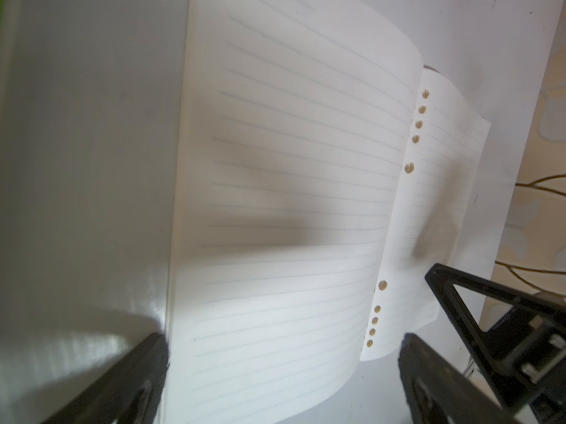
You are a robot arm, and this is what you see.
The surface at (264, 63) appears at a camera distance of 9.5 centimeters.
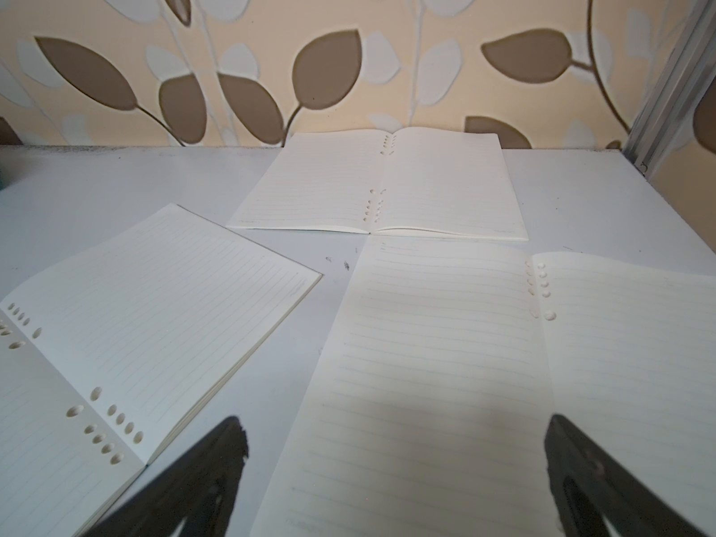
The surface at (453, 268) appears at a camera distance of 25.2 centimeters.
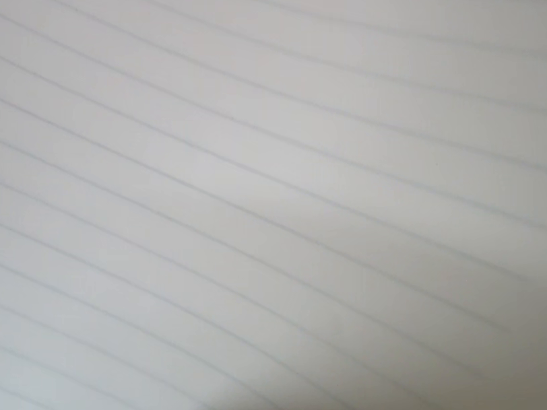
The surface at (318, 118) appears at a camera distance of 9.6 centimeters.
